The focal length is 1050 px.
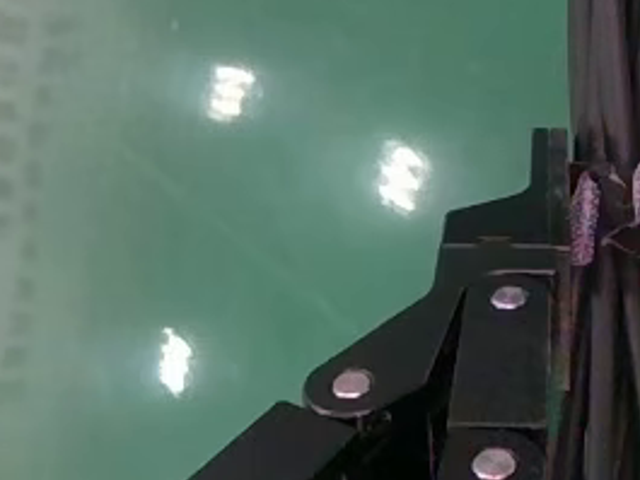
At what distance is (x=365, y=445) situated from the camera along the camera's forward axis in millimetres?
107

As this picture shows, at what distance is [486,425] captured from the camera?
0.101 meters

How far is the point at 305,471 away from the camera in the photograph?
101 mm

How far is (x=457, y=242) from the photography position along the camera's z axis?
138 millimetres

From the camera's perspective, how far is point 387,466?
0.111 metres

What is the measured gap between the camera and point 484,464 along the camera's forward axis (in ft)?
0.315

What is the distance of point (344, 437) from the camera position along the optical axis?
0.344ft

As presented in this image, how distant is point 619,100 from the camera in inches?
5.77
